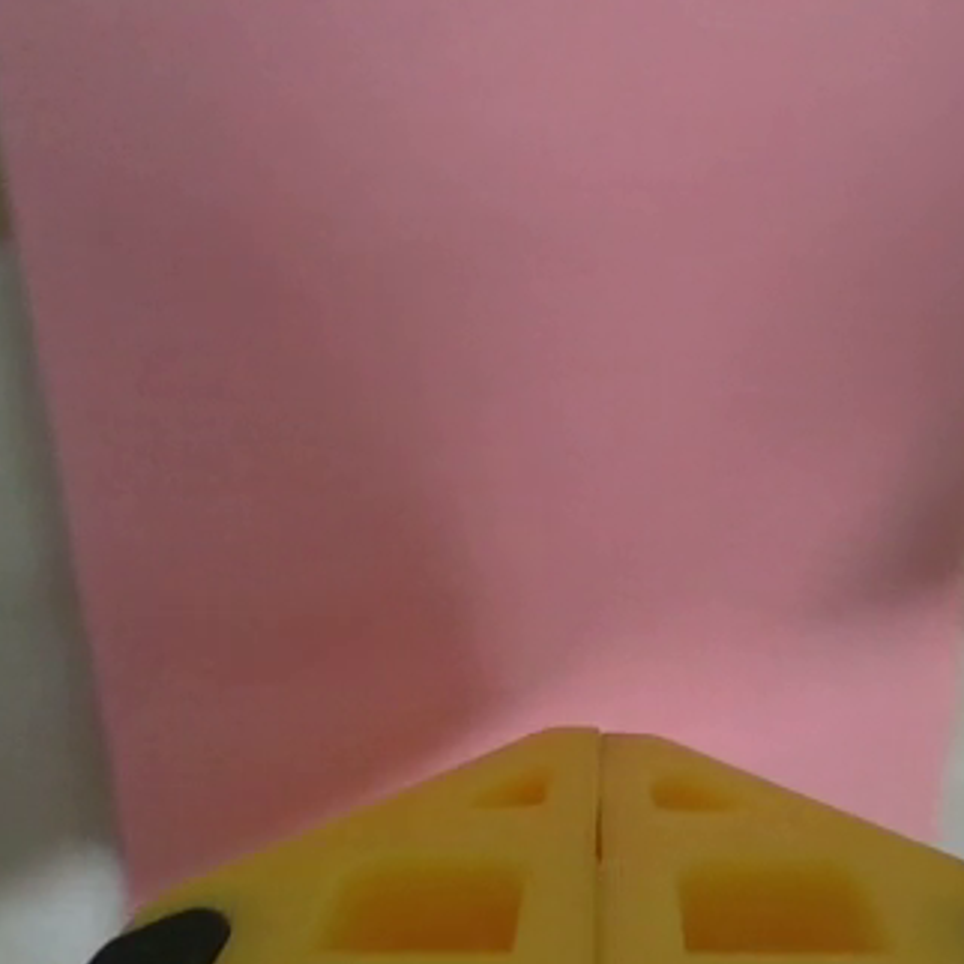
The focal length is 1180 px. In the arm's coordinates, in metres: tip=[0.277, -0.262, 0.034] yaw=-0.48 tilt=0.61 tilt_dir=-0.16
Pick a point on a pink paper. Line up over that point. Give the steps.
Pink paper: at (510, 22)
Going straight down, the gripper lands at: (484, 677)
Offset right in the picture ≈ 0.004 m
Offset up in the picture ≈ 0.058 m
Picture right, in the arm's axes = (cos(yaw), sin(yaw)) = (cos(-0.48), sin(-0.48)) = (0.887, -0.462)
Picture up, in the arm's axes = (-sin(yaw), cos(yaw)) = (0.462, 0.887)
Move = offset right × picture right + offset up × picture up = 0.004 × (0.887, -0.462) + 0.058 × (0.462, 0.887) = (0.030, 0.050) m
New position = tip + move = (0.277, -0.262) + (0.030, 0.050) = (0.307, -0.212) m
Distance to move = √(0.030² + 0.050²) = 0.058 m
Already lined up (within 0.02 m)? 0.058 ≥ 0.02, so no
